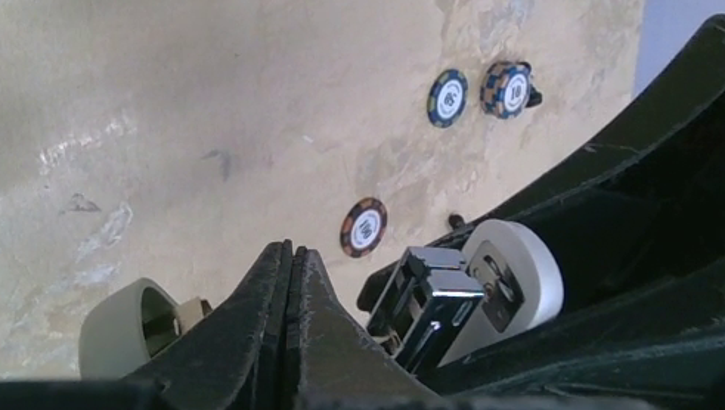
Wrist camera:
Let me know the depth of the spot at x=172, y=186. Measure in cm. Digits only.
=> 29.4
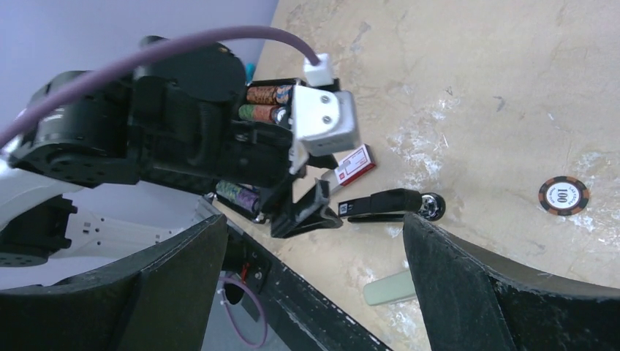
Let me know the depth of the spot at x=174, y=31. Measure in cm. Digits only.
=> 75.3
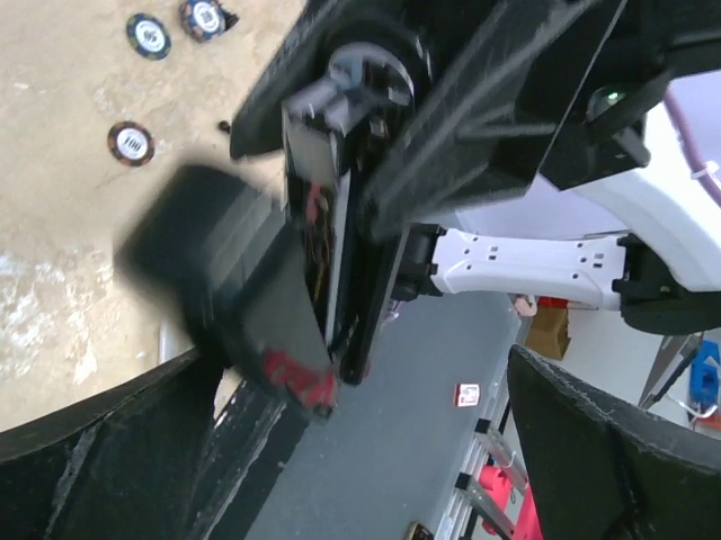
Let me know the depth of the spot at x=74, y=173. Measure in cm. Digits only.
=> 41.2
